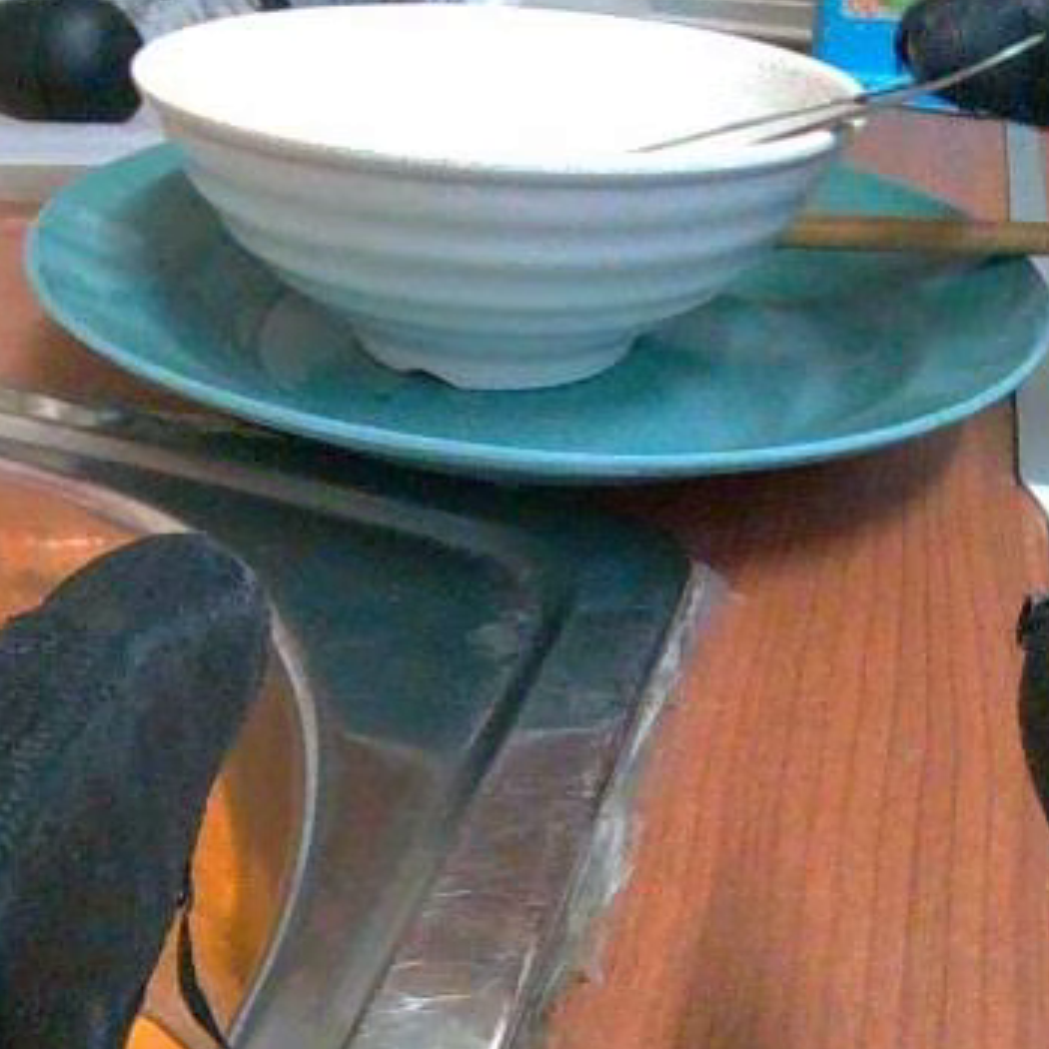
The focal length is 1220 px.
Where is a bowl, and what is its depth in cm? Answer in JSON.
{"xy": [436, 166], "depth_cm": 20.7}
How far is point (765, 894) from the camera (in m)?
0.169
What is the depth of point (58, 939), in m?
0.065
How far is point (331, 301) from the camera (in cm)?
25.5
